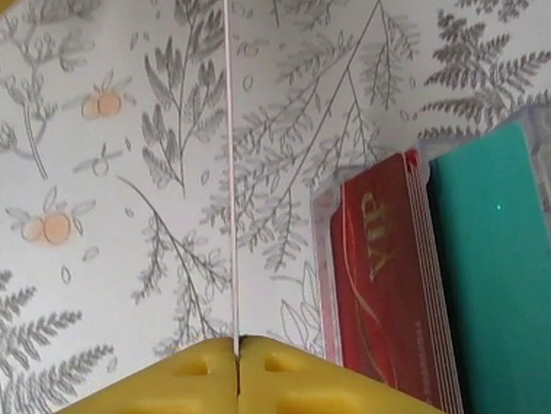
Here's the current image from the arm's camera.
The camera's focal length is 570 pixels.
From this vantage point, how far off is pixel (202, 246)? 224 millimetres
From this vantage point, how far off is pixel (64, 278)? 218 millimetres
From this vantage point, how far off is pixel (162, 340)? 214 millimetres
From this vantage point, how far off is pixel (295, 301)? 220 millimetres
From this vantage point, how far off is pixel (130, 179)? 231 millimetres
